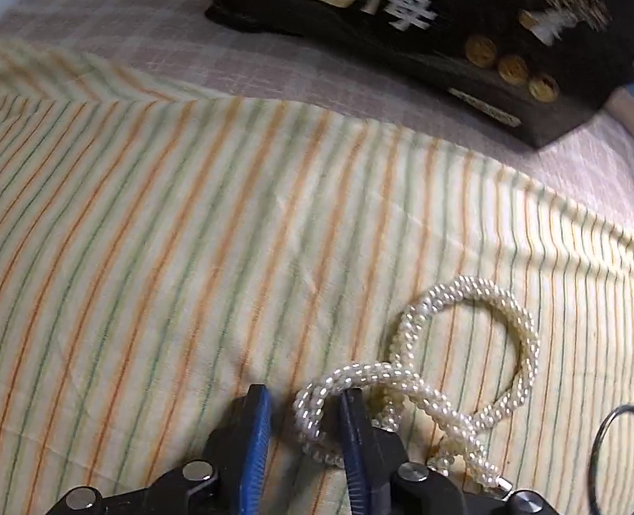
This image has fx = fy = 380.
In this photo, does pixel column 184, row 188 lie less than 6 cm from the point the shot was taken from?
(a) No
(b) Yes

(a) No

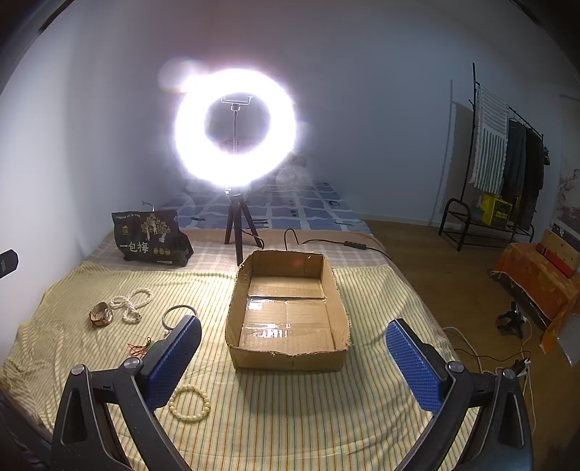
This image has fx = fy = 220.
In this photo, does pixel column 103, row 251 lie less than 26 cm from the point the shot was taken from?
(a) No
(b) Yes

(a) No

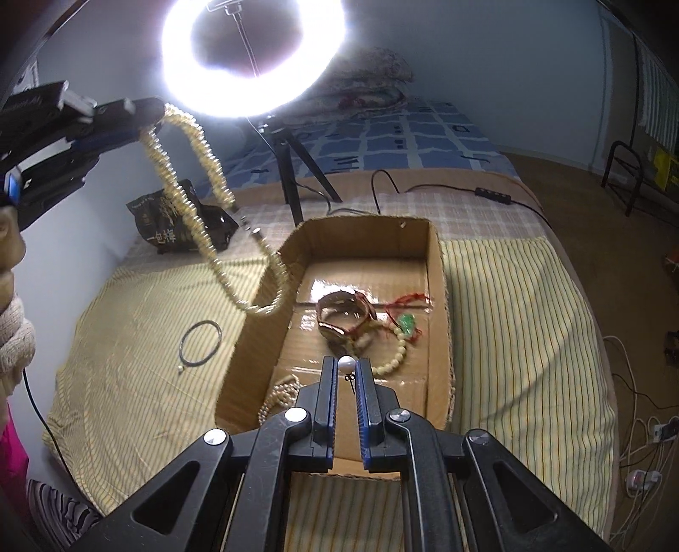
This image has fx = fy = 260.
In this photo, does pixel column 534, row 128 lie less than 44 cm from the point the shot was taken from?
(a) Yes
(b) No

(b) No

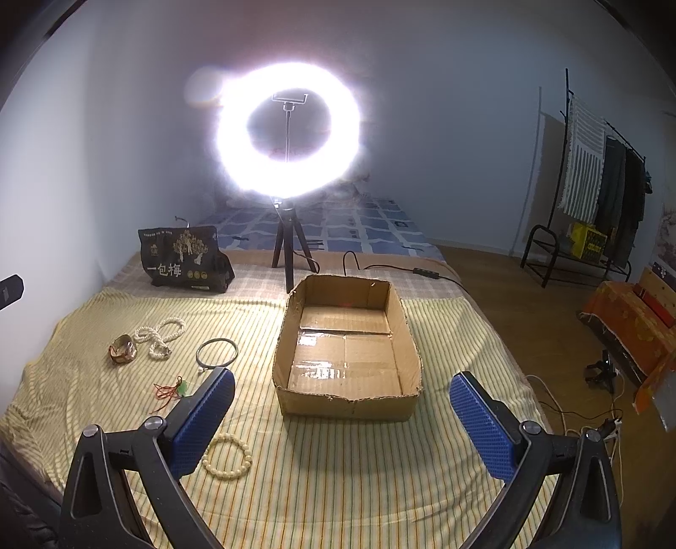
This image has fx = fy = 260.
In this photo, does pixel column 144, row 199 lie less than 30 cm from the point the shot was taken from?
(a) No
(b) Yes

(a) No

